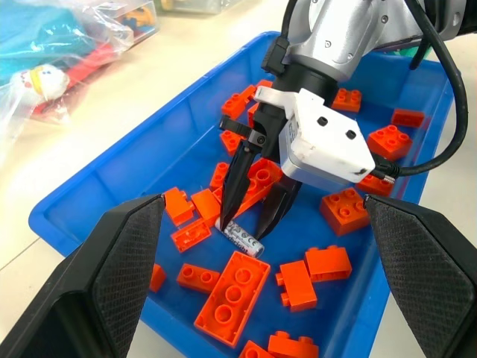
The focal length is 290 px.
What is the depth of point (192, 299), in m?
0.211
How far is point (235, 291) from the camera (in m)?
0.202
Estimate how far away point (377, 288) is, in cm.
15.2
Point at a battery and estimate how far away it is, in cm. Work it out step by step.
Location: (234, 233)
Edges: (226, 226), (260, 254)
Size in pixels = √((260 - 226)² + (254 - 226)²) = 44 px
True size ≈ 3.5 cm
Distance = focal length · true size / size in pixels = 290 · 3.5 / 44 = 23.1 cm
